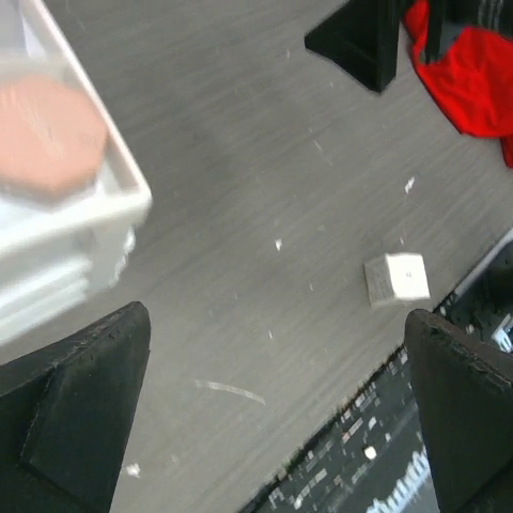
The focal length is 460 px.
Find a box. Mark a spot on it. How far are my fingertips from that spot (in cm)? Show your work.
Where the fingertips would meet: pixel (274, 315), depth ≈ 14.9 cm
Box: pixel (397, 275), depth ≈ 54.6 cm
Ahead = object depth - fingertip depth = 54.6 - 14.9 = 39.7 cm
Right of the fingertips ≈ 13.9 cm
Down from the fingertips ≈ 0.1 cm
Distance = √(ahead² + right² + down²) = √(39.7² + 13.9² + 0.1²) = 42.1 cm
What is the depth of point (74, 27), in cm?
51.0
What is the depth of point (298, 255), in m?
0.56
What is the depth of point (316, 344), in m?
0.54
